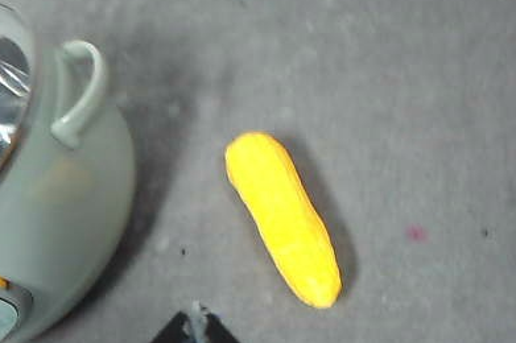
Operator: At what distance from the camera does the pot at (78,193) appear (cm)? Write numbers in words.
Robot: Thirty-nine centimetres.
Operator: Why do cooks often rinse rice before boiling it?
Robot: To wash off excess starch
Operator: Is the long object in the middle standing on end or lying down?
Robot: It is lying down on its side.
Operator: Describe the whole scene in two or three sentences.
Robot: A long, rounded yellow object lies on a grey surface near the middle of the view. On the left is part of a pale grey-green pot with a handle, cut off by the edge of the photo. Something dark, probably the tip of the gripper, shows at the bottom edge.
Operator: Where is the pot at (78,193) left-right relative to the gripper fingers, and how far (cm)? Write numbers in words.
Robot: Eight centimetres to the left.
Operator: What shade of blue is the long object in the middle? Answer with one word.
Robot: Yellow
